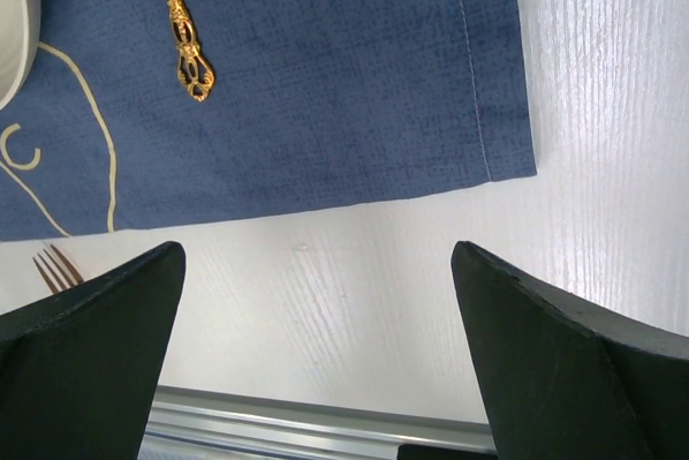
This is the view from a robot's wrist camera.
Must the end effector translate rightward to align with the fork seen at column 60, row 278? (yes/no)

No

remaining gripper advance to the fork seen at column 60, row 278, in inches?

4.0 in

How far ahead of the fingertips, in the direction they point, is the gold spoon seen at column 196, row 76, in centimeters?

10.9 cm

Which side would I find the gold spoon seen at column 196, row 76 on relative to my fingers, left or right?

Left

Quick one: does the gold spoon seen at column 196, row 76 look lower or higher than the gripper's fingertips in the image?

Higher

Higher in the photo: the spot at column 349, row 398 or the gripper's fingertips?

The gripper's fingertips

